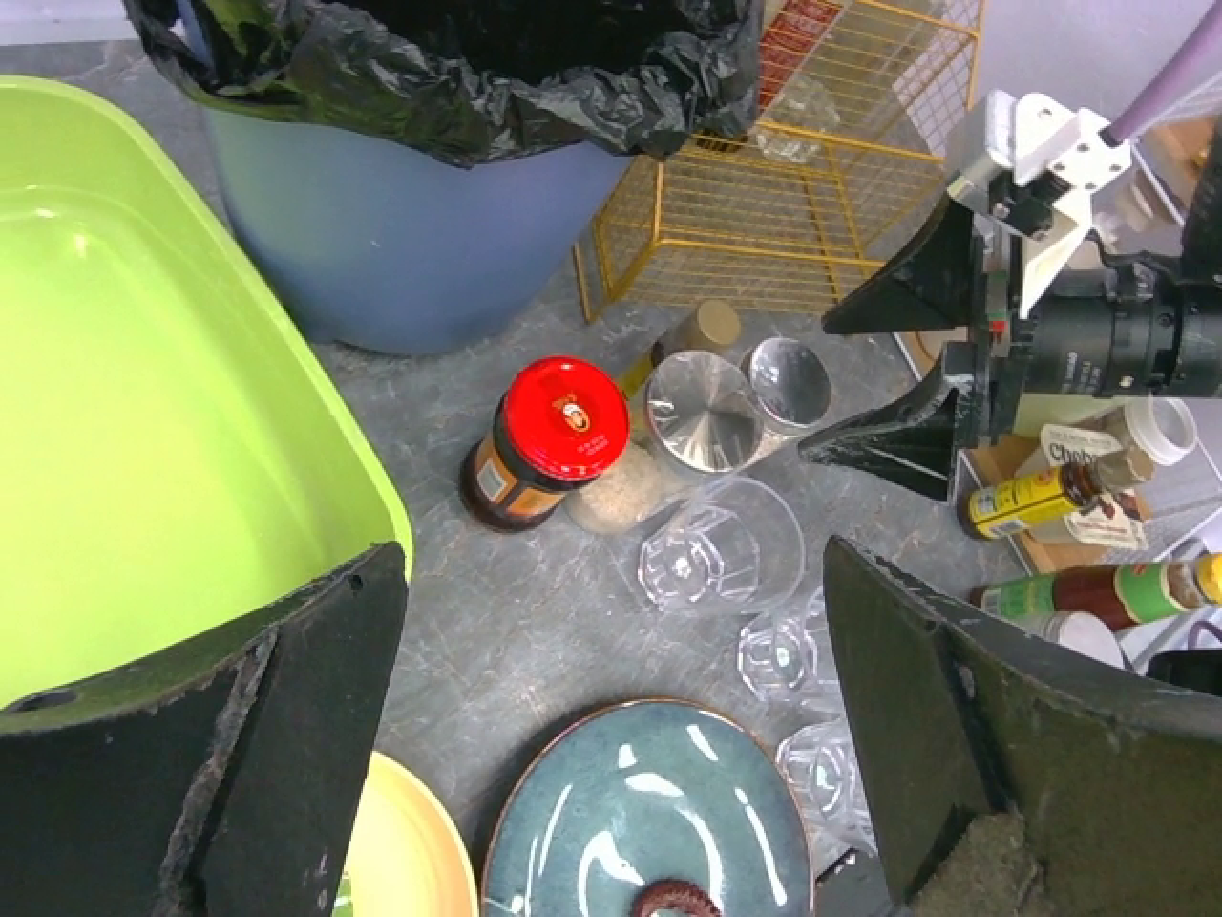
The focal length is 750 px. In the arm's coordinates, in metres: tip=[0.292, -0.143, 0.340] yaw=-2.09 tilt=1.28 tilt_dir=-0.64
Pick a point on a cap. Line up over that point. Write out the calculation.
Cap: at (566, 409)
Spot straight below the gripper: (413, 696)
Error right in the image ≈ 0.048 m
Error up in the image ≈ 0.130 m
Image right, in the arm's axes = (cos(yaw), sin(yaw)) = (cos(-2.09), sin(-2.09)) = (-0.496, -0.868)
Image up, in the arm's axes = (-sin(yaw), cos(yaw)) = (0.868, -0.496)
Move = error right * image right + error up * image up = 0.048 * (-0.496, -0.868) + 0.130 * (0.868, -0.496) = (0.089, -0.106) m
New position = tip + move = (0.292, -0.143) + (0.089, -0.106) = (0.381, -0.249) m
Length of the move = sqrt(0.089^2 + (-0.106)^2) = 0.138 m
Lined up to begin with (within 0.02 m)? 0.138 >= 0.02, so no
